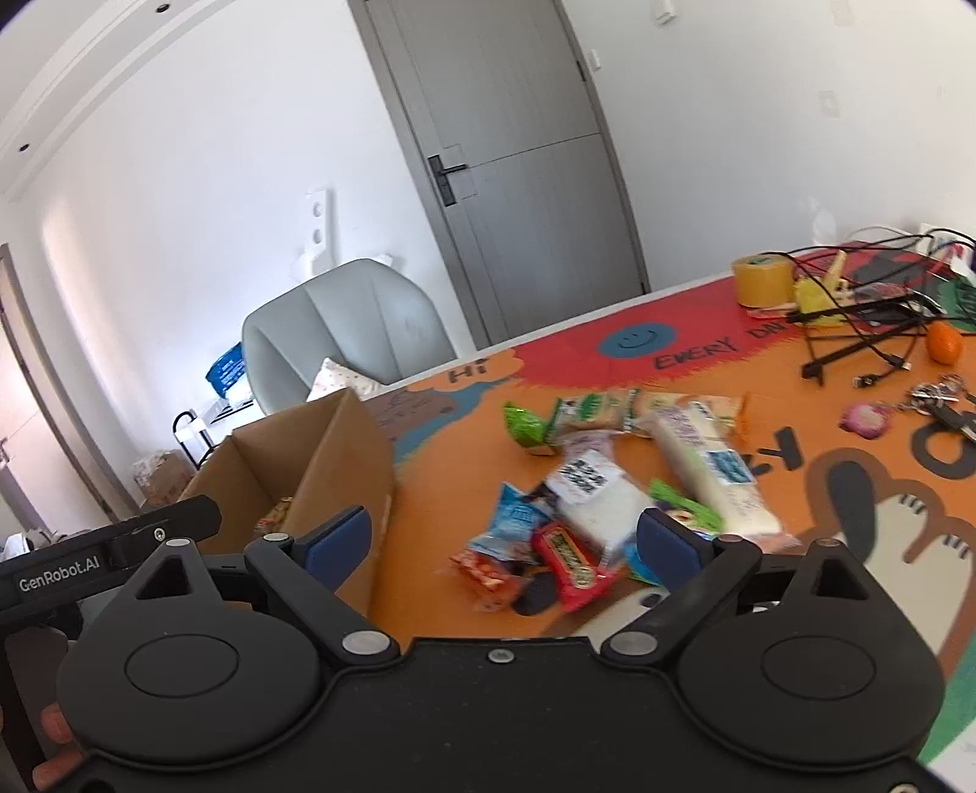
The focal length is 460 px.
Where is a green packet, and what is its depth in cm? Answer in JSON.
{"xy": [526, 427], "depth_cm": 37.9}
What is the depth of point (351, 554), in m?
0.118
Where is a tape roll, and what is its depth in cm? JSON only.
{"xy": [764, 279], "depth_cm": 47.0}
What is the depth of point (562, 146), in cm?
177.2
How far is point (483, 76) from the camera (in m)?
1.597
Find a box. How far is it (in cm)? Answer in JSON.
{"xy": [323, 452], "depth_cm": 29.5}
